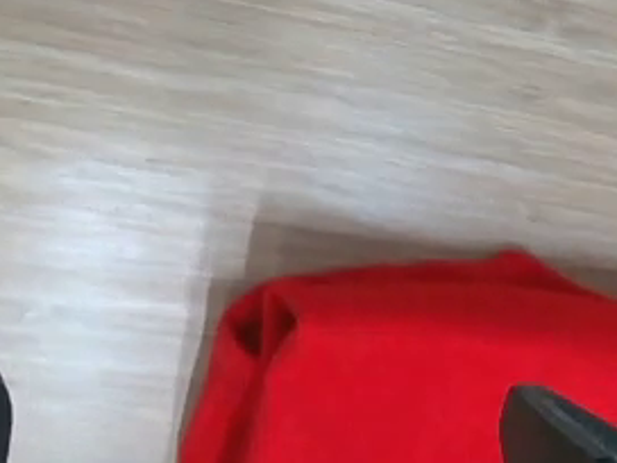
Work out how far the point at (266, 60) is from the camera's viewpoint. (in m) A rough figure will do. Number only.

0.27

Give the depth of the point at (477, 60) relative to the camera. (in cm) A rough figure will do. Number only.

29

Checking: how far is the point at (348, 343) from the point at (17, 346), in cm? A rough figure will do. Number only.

11

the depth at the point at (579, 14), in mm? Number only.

292

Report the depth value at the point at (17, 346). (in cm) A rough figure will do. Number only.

28

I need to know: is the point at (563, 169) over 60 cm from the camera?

No.

